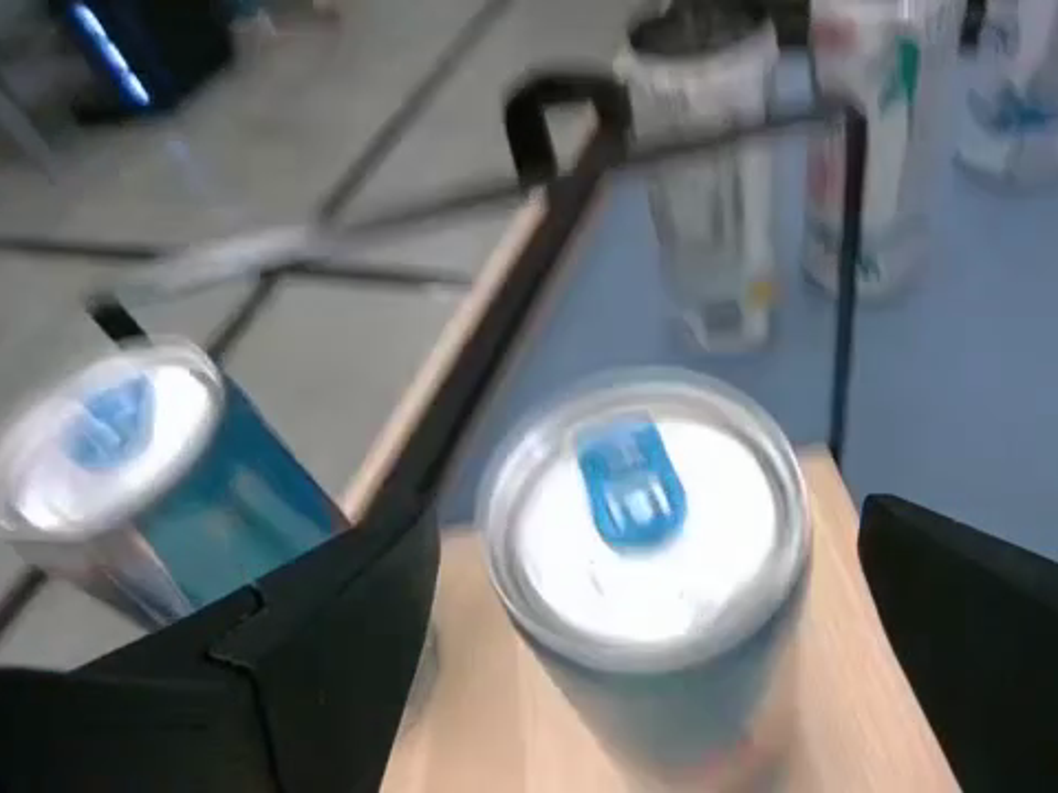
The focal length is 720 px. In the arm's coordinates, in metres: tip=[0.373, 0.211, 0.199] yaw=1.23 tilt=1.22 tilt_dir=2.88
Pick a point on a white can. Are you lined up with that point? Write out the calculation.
White can: pixel (882, 42)
Where the gripper would land, going straight down: (653, 538)
Gap right in the image ≈ 0.105 m
Gap up in the image ≈ 0.225 m
Image right, in the arm's axes = (cos(yaw), sin(yaw)) = (cos(1.23), sin(1.23)) = (0.334, 0.942)
Image up, in the arm's axes = (-sin(yaw), cos(yaw)) = (-0.942, 0.334)
Move = gap right × image right + gap up × image up = 0.105 × (0.334, 0.942) + 0.225 × (-0.942, 0.334) = (-0.177, 0.174) m
Target = tip + move = (0.373, 0.211) + (-0.177, 0.174) = (0.196, 0.385) m
Distance to move = √((-0.177)² + 0.174²) = 0.248 m
Lined up (within 0.02 m)? 0.248 ≥ 0.02, so no
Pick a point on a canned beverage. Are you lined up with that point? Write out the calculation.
Canned beverage: pixel (144, 492)
Where the gripper would land, going straight down: (653, 538)
Gap right in the image ≈ -0.104 m
Gap up in the image ≈ 0.030 m
Image right, in the arm's axes = (cos(yaw), sin(yaw)) = (cos(1.23), sin(1.23)) = (0.334, 0.942)
Image up, in the arm's axes = (-sin(yaw), cos(yaw)) = (-0.942, 0.334)
Move = gap right × image right + gap up × image up = -0.104 × (0.334, 0.942) + 0.030 × (-0.942, 0.334) = (-0.063, -0.088) m
Target = tip + move = (0.373, 0.211) + (-0.063, -0.088) = (0.310, 0.123) m
Distance to move = √((-0.063)² + (-0.088)²) = 0.108 m
Lined up (within 0.02 m)? 0.108 ≥ 0.02, so no
